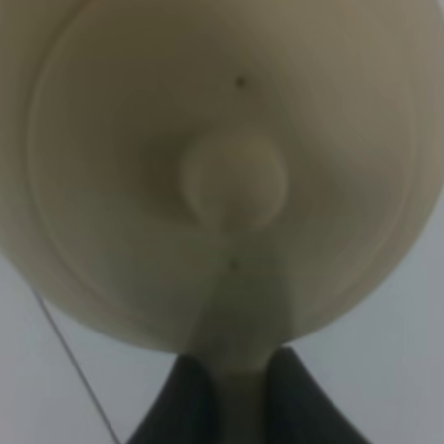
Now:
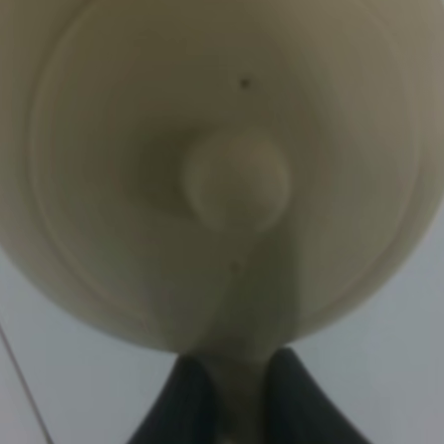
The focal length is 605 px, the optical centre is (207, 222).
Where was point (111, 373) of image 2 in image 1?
hidden
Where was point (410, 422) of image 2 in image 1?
out of view
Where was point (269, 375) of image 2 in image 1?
on the gripper
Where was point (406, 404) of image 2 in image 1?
out of view
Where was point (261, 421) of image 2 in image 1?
on the gripper
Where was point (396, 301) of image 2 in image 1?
out of view
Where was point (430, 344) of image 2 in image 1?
out of view
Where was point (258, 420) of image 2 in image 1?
on the gripper
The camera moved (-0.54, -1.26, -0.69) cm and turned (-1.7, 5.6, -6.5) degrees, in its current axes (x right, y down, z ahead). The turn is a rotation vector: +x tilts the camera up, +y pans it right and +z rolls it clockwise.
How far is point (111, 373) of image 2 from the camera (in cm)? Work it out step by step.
Same point in image 1: hidden, so can't triangulate
Estimated depth ~ 44.4 cm
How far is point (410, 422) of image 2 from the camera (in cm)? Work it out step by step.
Same point in image 1: out of view, so can't triangulate
Estimated depth ~ 43.8 cm
